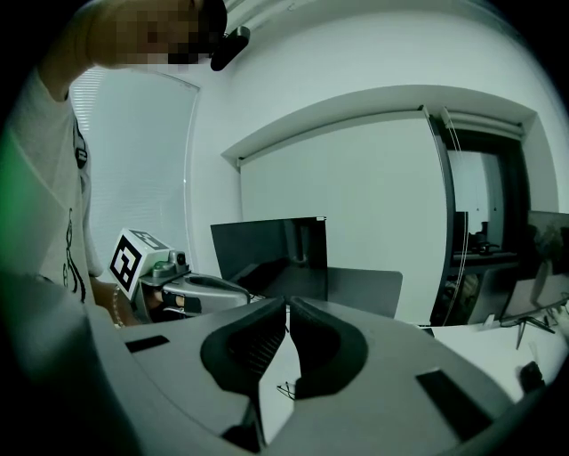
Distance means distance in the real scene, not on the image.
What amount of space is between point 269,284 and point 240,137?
99.9 centimetres

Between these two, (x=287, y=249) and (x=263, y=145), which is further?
(x=263, y=145)

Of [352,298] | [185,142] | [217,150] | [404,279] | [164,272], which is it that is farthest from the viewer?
[217,150]

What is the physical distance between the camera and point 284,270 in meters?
0.516

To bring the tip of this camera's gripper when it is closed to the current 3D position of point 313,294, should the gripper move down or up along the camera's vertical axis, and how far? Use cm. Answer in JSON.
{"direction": "down", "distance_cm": 19.3}

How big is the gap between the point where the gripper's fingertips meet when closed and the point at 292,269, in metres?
0.403

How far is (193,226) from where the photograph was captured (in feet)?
2.787

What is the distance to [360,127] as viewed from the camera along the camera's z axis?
601 mm

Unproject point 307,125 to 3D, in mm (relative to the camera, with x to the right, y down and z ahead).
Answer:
(127, -655, 724)

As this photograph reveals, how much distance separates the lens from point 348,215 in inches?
27.17

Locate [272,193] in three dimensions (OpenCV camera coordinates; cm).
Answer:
(-10.4, -25.1, 94.3)

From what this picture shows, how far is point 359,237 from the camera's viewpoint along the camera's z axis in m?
0.670

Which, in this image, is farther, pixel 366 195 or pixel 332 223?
pixel 332 223

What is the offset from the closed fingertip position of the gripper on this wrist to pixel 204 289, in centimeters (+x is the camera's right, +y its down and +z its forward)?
(-8.9, 1.9, 2.9)

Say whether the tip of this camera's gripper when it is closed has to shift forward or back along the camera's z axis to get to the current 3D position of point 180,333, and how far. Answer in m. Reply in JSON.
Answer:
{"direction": "back", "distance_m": 0.068}

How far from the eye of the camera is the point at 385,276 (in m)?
0.408

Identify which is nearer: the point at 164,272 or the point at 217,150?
the point at 164,272

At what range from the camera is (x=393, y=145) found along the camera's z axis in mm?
528

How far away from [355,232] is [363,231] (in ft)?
0.140

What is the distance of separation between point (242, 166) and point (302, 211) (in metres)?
0.698

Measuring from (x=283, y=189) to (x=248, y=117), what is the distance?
0.623 m

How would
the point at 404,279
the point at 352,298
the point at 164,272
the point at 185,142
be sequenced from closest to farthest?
the point at 164,272 < the point at 352,298 < the point at 404,279 < the point at 185,142

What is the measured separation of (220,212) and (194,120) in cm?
79.6

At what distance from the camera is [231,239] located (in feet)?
2.111

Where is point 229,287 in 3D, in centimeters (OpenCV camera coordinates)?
(-7.6, 7.7, 16.2)

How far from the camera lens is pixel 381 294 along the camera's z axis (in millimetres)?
416

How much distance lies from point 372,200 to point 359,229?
163 mm
